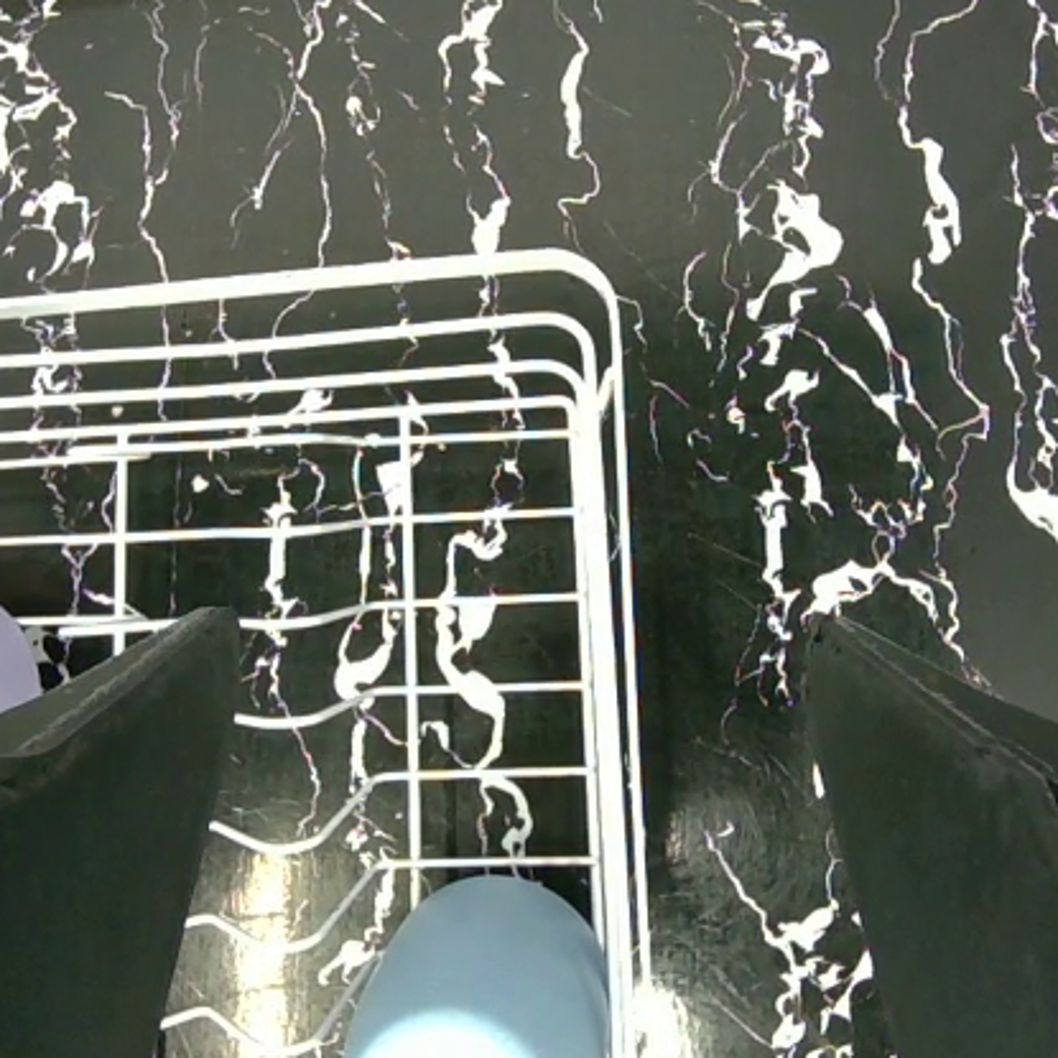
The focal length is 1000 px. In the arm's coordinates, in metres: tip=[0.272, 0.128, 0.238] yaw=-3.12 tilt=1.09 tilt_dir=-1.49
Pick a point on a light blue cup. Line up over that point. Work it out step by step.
Light blue cup: pixel (478, 1000)
Going straight down, the gripper lands at: (599, 696)
Error right in the picture ≈ -0.024 m
Error up in the picture ≈ -0.076 m
Picture right, in the arm's axes = (cos(yaw), sin(yaw)) = (cos(-3.12), sin(-3.12)) = (-1.000, -0.022)
Picture up, in the arm's axes = (-sin(yaw), cos(yaw)) = (0.022, -1.000)
Move = error right * picture right + error up * picture up = -0.024 * (-1.000, -0.022) + (-0.076) * (0.022, -1.000) = (0.022, 0.077) m
Goal = tip + move = (0.272, 0.128) + (0.022, 0.077) = (0.294, 0.205) m
Distance to move = sqrt(0.022^2 + 0.077^2) = 0.080 m
Lined up to begin with (within 0.02 m)? 0.080 >= 0.02, so no
